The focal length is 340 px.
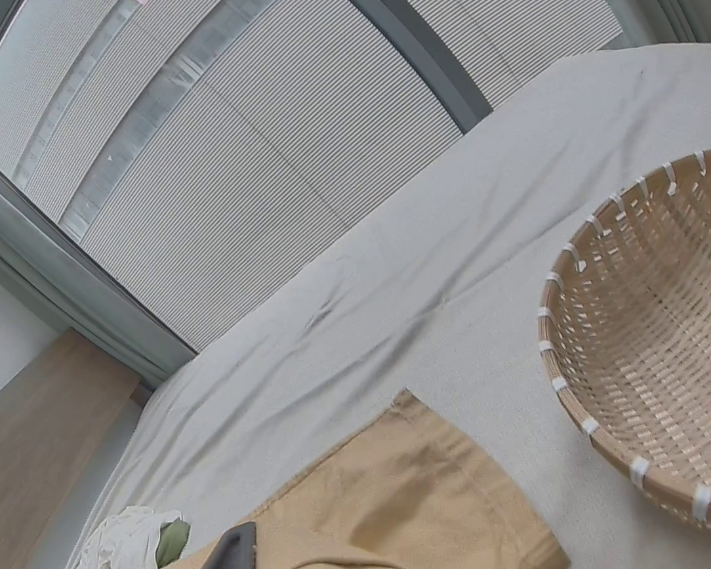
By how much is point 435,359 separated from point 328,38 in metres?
1.095

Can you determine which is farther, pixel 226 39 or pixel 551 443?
pixel 226 39

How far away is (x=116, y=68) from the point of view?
92.1cm

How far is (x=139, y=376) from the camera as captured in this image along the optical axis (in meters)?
1.204

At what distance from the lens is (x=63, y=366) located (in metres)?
0.932

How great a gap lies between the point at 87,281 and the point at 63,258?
0.435ft

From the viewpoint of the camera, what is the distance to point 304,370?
54.1 cm

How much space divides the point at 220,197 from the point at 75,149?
0.620m

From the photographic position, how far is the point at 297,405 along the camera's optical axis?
47.2 centimetres

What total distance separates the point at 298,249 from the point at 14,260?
44.38 inches

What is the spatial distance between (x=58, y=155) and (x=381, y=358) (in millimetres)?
1419

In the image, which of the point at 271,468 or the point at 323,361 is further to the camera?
the point at 323,361

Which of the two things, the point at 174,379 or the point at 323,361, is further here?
the point at 174,379

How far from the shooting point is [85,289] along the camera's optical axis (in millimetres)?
1013

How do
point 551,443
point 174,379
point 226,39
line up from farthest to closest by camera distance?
1. point 174,379
2. point 226,39
3. point 551,443

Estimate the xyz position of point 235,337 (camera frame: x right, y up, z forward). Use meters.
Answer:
(-0.368, -0.159, 0.996)

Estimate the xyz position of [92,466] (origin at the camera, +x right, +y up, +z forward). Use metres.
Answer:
(-0.861, -0.594, 0.798)

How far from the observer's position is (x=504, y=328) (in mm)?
349

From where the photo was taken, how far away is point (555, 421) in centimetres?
23.5

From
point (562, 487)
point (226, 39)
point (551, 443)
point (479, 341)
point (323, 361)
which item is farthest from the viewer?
point (226, 39)

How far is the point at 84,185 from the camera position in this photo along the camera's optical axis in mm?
1037

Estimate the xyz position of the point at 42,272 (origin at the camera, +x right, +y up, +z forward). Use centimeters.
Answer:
(-114.8, 10.3, 93.7)

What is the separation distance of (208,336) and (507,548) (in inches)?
51.88
